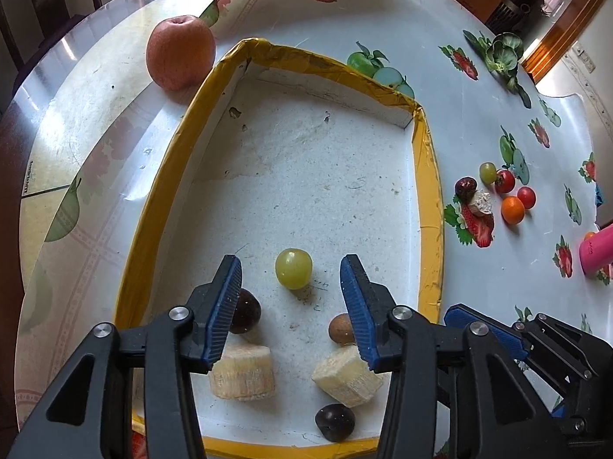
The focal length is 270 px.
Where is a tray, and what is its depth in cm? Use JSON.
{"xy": [428, 177], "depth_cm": 20.7}
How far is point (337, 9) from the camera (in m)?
0.30
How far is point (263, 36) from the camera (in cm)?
27.5
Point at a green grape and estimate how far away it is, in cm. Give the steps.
Location: (294, 268)
Edges: (293, 248), (293, 290)
Size in the image = 290 − 248 = 42 px
Physical size ≈ 2.7 cm
Depth = focal length × physical size ÷ size in the image = 270 × 2.7 ÷ 42 = 17.4 cm
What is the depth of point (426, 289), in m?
0.17
